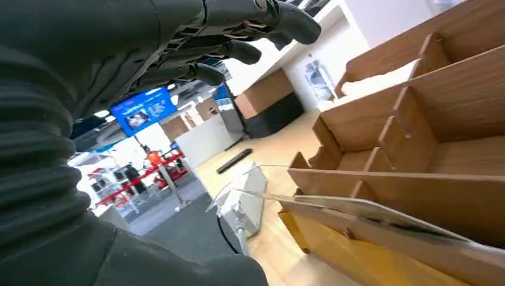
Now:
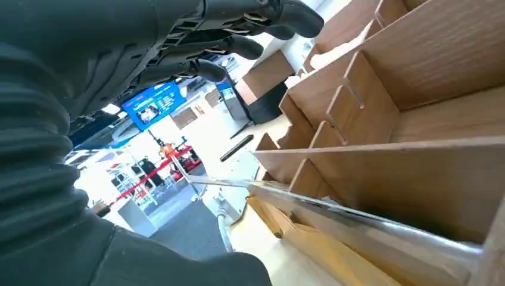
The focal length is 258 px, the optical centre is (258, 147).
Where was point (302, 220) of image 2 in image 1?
[360, 237]
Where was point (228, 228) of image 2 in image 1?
[245, 241]
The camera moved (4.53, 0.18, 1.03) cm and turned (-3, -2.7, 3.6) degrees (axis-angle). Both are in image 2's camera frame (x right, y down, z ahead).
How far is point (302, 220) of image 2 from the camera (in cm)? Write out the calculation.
In image 1: (360, 237)
Lens distortion: small
With the camera's turn undone = (360, 237) rotated by (3, 2.7, -3.6) degrees = (378, 217)
Disparity in x = 378 - 302 = 76 px
Pixels from centre = 378 - 258 = 120 px
Depth = (focal length * move right - pixels from centre * move ahead) / disparity = (258 * 4.53 - 120 * 1.03) / 76 = (1168.74 - 123.6) / 76 = 1045.14 / 76 = 13.8 cm
